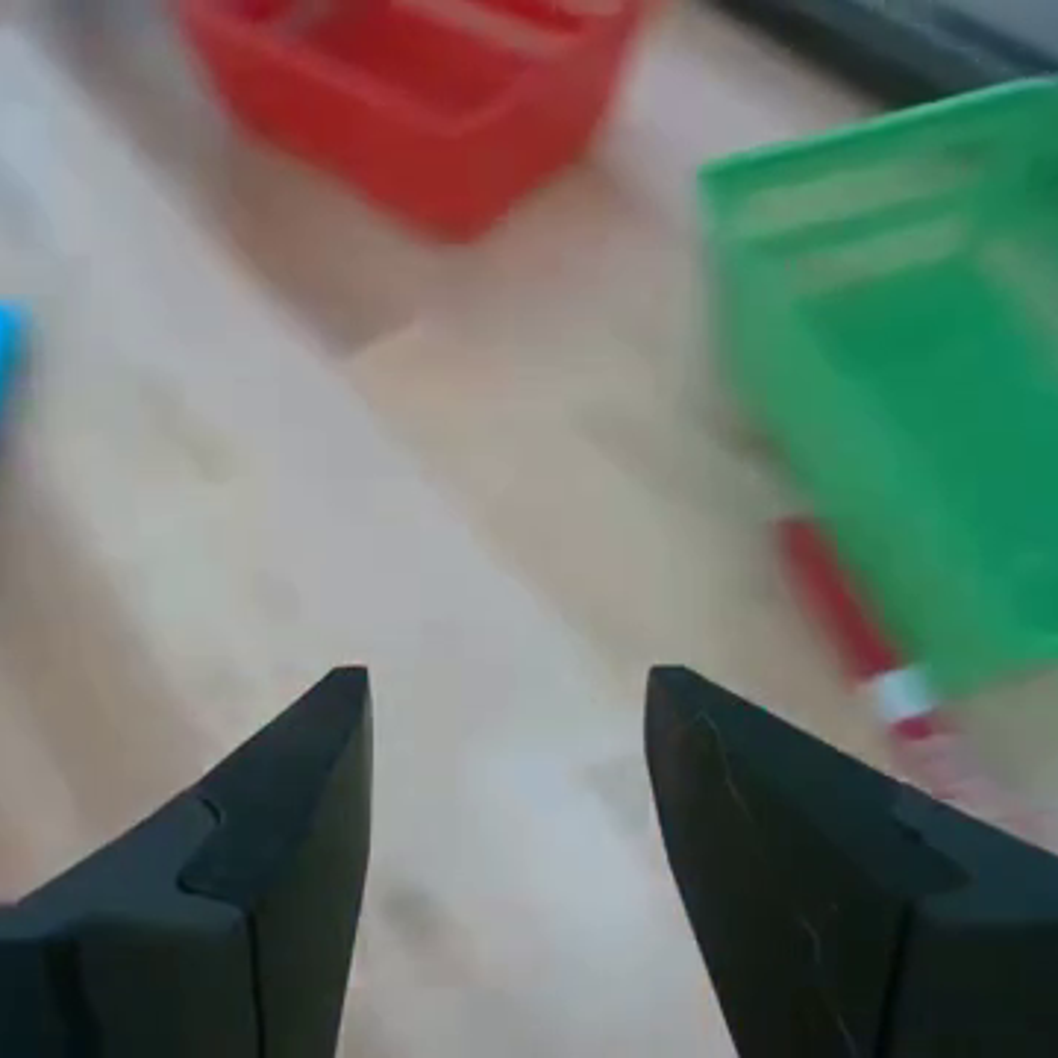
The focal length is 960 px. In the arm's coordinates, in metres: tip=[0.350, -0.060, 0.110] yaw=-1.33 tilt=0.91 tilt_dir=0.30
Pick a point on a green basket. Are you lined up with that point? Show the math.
Green basket: at (1030, 383)
Spot straight below the gripper: (506, 906)
Offset right in the picture: about 0.159 m
Offset up in the picture: about 0.141 m
Picture right, in the arm's axes = (cos(yaw), sin(yaw)) = (cos(-1.33), sin(-1.33)) = (0.238, -0.971)
Picture up, in the arm's axes = (-sin(yaw), cos(yaw)) = (0.971, 0.238)
Move = offset right * picture right + offset up * picture up = 0.159 * (0.238, -0.971) + 0.141 * (0.971, 0.238) = (0.175, -0.121) m
Target = tip + move = (0.350, -0.060) + (0.175, -0.121) = (0.525, -0.181) m
Distance to move = sqrt(0.175^2 + (-0.121)^2) = 0.213 m
Lined up (within 0.02 m)? 0.213 >= 0.02, so no
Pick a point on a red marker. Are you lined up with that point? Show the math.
Red marker: at (850, 636)
Spot straight below the gripper: (506, 906)
Offset right in the picture: about 0.088 m
Offset up in the picture: about 0.061 m
Picture right, in the arm's axes = (cos(yaw), sin(yaw)) = (cos(-1.33), sin(-1.33)) = (0.238, -0.971)
Picture up, in the arm's axes = (-sin(yaw), cos(yaw)) = (0.971, 0.238)
Move = offset right * picture right + offset up * picture up = 0.088 * (0.238, -0.971) + 0.061 * (0.971, 0.238) = (0.080, -0.071) m
Target = tip + move = (0.350, -0.060) + (0.080, -0.071) = (0.430, -0.131) m
Distance to move = sqrt(0.080^2 + (-0.071)^2) = 0.107 m
Lined up (within 0.02 m)? 0.107 >= 0.02, so no
